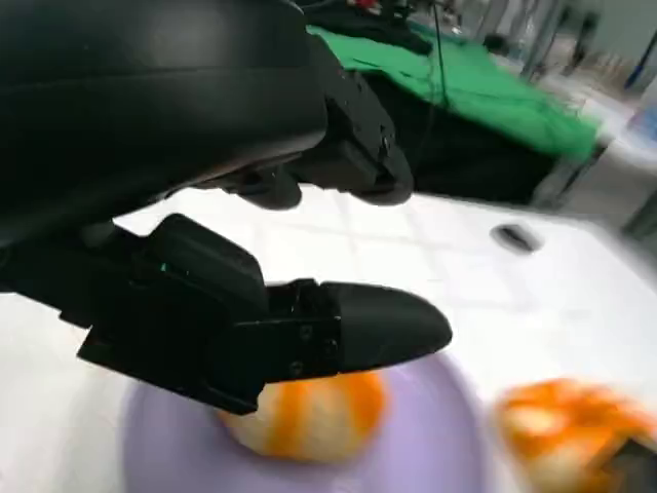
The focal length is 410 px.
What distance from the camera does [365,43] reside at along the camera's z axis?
805mm

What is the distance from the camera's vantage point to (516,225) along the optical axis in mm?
628

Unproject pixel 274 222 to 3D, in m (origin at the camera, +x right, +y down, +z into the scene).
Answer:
(-0.060, -0.026, 0.413)

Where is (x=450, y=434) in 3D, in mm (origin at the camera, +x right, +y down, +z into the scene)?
(77, 125, 267)

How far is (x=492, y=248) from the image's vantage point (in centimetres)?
54.2

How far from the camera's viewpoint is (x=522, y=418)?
0.283 meters

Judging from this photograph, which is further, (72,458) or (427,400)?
(427,400)

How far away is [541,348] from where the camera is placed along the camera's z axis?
0.397 meters

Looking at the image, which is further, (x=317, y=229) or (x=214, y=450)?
(x=317, y=229)

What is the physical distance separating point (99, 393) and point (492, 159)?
0.752 meters

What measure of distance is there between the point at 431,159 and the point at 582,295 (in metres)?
0.368

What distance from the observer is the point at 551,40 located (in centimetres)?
113.1

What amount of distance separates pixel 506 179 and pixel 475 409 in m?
0.616

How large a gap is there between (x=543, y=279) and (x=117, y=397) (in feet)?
1.609

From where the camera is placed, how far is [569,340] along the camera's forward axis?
1.396 ft

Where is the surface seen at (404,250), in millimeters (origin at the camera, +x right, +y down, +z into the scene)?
(80, 2, 459)

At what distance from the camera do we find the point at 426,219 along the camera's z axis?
0.540 meters

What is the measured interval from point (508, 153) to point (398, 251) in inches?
17.91

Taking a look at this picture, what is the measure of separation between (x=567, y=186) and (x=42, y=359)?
2.878 feet

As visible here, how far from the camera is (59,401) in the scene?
212mm

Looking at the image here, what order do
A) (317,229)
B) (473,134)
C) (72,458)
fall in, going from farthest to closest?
(473,134)
(317,229)
(72,458)

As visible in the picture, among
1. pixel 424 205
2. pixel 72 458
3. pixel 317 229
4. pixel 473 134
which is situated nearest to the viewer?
pixel 72 458

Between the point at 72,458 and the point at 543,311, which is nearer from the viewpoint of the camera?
the point at 72,458
